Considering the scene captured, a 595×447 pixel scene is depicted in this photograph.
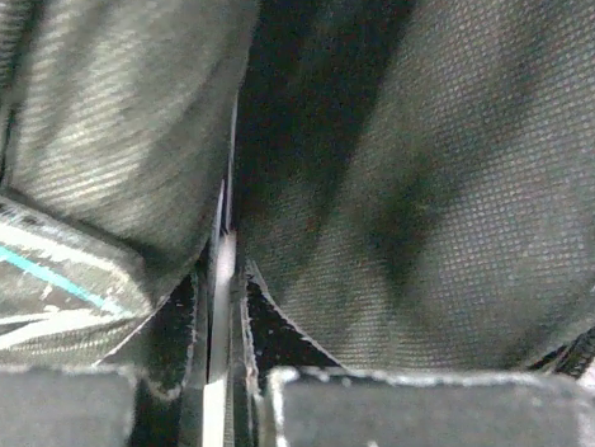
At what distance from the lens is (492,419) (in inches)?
1.34

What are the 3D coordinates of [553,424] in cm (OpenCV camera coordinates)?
(1.5, 1.2, 3.4)

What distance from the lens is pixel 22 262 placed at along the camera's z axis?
0.311ft

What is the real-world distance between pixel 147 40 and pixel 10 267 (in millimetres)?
50

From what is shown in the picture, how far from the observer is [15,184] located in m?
0.093

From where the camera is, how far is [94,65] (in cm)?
8.0

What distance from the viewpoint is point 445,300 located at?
0.576 ft

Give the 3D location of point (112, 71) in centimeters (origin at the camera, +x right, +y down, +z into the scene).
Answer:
(-2.9, -2.3, 8.1)

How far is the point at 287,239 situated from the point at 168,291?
0.273 ft

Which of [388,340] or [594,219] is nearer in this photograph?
[594,219]

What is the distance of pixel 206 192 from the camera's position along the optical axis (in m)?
0.108

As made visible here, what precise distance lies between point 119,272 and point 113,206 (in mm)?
12

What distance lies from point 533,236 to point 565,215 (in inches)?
0.40

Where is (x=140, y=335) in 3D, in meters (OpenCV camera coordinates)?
(-0.026, 0.019, 0.090)

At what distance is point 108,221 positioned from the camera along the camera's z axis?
96 millimetres

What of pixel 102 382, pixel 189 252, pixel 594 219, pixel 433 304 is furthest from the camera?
pixel 433 304

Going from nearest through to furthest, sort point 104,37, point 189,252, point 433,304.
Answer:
point 104,37 → point 189,252 → point 433,304

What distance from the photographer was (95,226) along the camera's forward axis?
0.096 m

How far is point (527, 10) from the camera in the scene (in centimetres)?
15.3

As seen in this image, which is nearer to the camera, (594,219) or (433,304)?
(594,219)

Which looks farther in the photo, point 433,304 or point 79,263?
point 433,304

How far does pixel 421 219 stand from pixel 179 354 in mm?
108

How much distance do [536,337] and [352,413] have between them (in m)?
0.142
